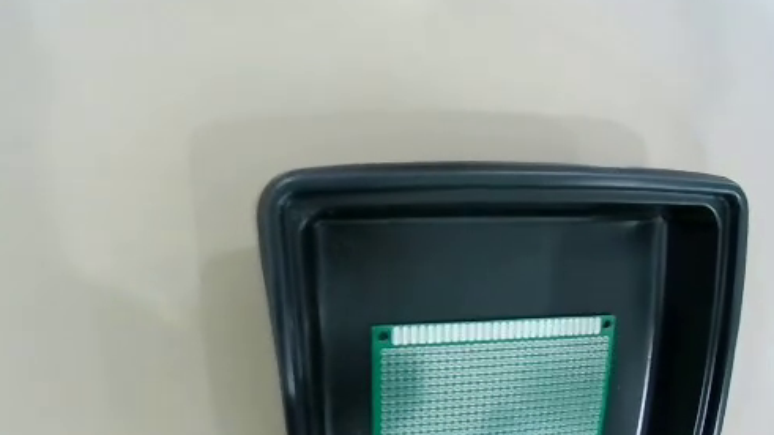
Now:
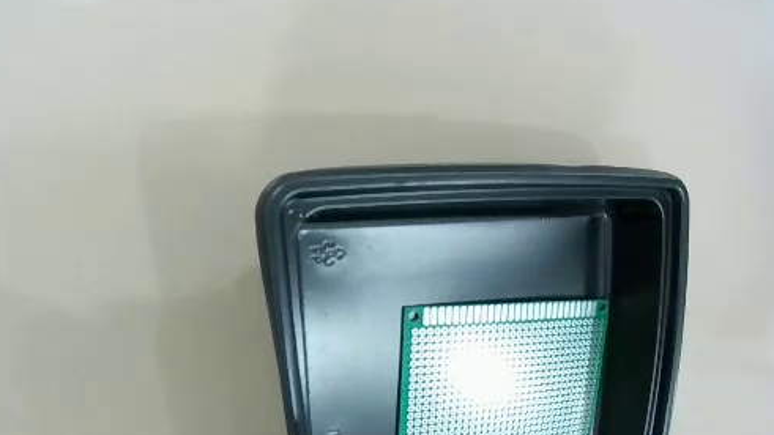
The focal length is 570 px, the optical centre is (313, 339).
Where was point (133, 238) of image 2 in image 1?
out of view
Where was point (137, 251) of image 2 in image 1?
out of view
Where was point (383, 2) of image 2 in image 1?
out of view
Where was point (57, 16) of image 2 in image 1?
out of view
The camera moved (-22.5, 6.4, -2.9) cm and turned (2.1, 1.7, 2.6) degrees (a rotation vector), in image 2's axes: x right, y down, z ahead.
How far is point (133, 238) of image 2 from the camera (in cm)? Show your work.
Match in image 1: out of view, so can't triangulate
Depth ≈ 16.8 cm
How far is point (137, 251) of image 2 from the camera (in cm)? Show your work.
Match in image 1: out of view, so can't triangulate
Depth ≈ 16.9 cm
